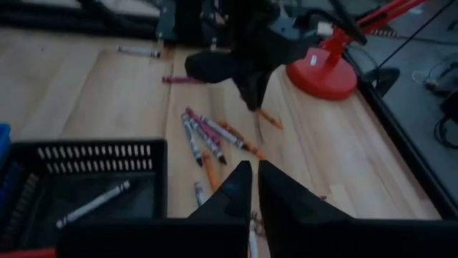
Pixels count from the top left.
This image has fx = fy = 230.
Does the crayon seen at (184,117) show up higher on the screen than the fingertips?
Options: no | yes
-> yes
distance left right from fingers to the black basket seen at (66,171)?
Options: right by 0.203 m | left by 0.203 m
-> left by 0.203 m
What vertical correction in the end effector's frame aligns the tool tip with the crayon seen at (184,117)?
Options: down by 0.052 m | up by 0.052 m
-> down by 0.052 m
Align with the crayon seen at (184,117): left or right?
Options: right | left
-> left
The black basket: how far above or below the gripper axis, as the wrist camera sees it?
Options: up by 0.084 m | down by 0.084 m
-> down by 0.084 m
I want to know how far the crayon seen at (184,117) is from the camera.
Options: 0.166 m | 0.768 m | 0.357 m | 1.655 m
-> 0.357 m
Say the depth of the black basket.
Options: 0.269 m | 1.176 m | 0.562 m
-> 0.269 m
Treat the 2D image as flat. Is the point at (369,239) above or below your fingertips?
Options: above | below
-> below
